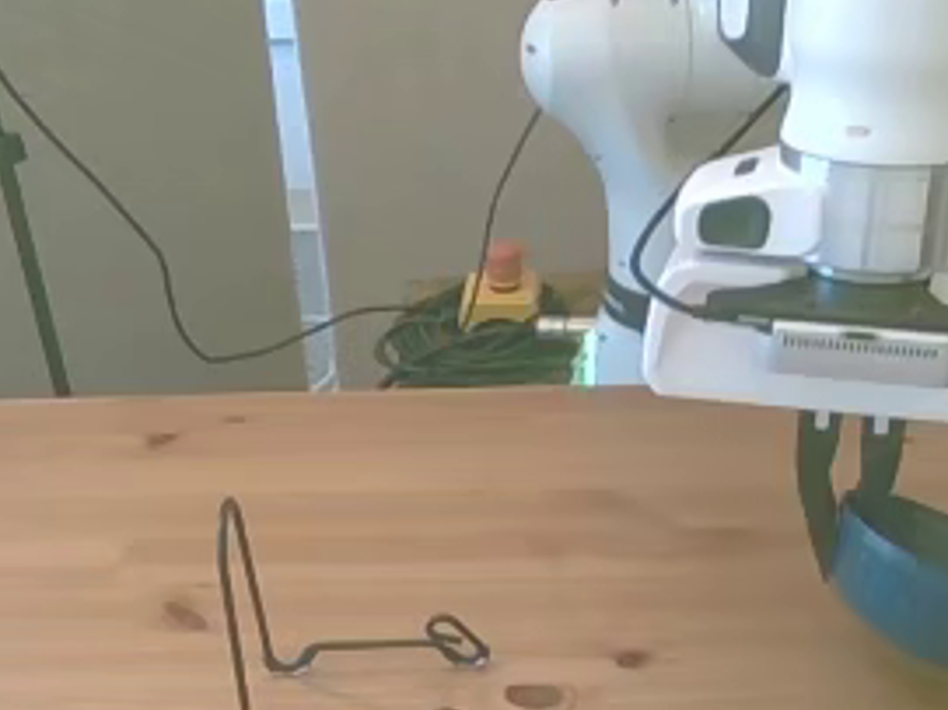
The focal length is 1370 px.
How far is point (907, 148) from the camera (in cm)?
54.8
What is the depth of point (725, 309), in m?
0.630
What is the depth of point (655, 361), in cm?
64.9
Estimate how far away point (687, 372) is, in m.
0.648
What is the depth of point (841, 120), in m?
0.554
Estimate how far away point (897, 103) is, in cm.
54.2
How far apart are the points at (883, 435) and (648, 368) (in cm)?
11.3
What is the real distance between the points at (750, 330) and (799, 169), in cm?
8.2
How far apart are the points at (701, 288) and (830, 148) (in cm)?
9.1
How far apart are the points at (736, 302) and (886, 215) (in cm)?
8.6
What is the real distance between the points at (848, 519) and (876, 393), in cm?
7.2
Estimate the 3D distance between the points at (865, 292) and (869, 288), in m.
0.003
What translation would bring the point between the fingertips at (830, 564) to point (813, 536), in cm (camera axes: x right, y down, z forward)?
-1.3, -1.5, -1.7
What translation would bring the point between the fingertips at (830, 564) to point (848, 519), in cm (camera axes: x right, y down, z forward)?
0.1, -2.4, -2.7
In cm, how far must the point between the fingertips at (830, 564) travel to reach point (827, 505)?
4.2
